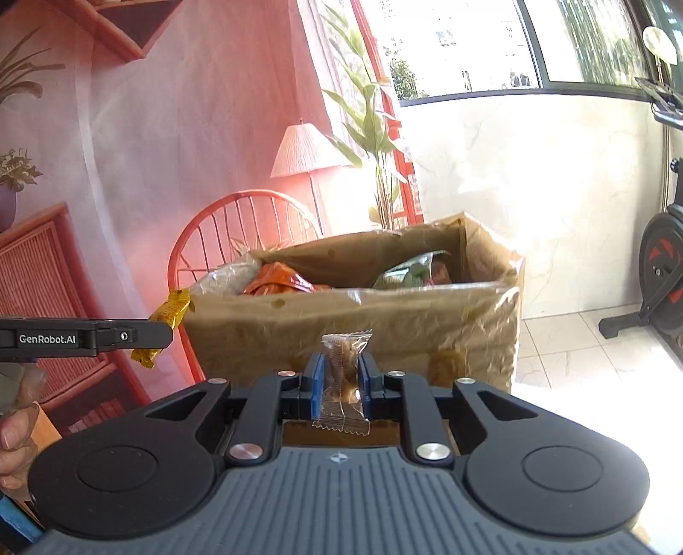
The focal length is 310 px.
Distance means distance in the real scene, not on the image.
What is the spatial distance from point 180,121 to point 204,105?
64mm

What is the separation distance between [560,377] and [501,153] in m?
0.870

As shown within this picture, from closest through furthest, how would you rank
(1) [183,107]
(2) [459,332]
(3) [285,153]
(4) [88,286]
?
(2) [459,332] < (4) [88,286] < (1) [183,107] < (3) [285,153]

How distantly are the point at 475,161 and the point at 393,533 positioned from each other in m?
1.285

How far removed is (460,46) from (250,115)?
1046 millimetres

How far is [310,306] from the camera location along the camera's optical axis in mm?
230

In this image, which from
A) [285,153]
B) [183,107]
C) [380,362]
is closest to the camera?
[380,362]

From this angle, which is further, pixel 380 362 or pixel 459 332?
pixel 380 362

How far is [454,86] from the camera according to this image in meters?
1.092

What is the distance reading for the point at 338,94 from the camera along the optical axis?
2.538 ft

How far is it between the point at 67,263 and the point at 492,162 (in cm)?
132.7

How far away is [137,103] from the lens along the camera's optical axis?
42.2cm

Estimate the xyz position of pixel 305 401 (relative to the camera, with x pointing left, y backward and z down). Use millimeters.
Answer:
(10, -90, 36)

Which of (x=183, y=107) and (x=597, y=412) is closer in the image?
(x=183, y=107)

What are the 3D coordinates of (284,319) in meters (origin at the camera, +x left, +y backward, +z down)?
(0.041, -0.236, 0.028)

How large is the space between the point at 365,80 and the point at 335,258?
74.4 cm

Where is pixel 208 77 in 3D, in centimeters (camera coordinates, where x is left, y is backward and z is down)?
(26.4, -51.0, -41.4)

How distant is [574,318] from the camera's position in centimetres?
116.6

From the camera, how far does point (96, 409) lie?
1.354ft

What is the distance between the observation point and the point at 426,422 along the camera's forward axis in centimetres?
6.7

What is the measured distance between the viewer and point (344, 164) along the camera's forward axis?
0.819 meters

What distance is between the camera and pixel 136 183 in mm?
453

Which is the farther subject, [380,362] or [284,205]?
[284,205]
